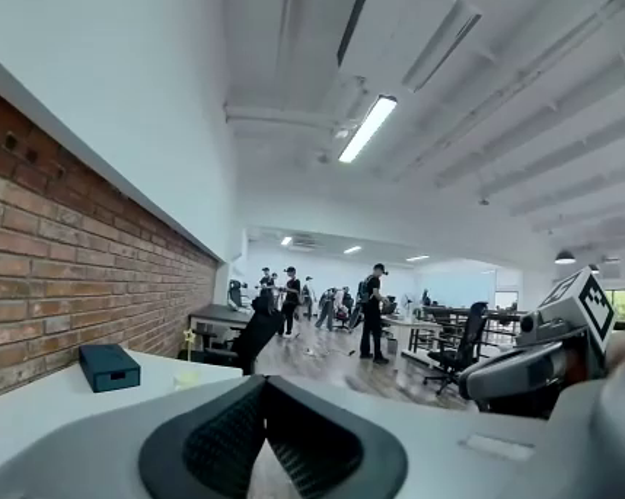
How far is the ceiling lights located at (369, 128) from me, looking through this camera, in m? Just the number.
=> 2.33
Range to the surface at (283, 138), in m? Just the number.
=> 2.93
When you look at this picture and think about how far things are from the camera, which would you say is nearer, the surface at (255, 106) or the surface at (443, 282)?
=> surface at (255, 106)
